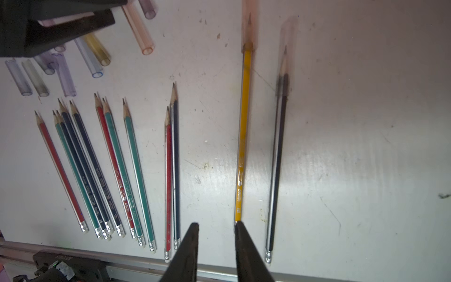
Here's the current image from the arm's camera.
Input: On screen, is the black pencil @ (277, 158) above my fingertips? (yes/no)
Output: Yes.
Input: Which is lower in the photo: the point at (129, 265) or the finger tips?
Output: The point at (129, 265).
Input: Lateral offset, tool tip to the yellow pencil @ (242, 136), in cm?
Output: 2.1cm to the right.
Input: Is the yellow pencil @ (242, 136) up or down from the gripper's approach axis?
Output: Up.
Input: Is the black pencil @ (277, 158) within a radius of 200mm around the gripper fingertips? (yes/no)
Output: Yes.
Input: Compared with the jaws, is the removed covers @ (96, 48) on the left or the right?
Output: Left.
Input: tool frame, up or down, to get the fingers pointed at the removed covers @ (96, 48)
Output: Up.
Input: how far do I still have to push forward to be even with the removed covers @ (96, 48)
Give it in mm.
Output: 138mm.
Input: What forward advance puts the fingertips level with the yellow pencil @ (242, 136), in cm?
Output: 7.0cm.
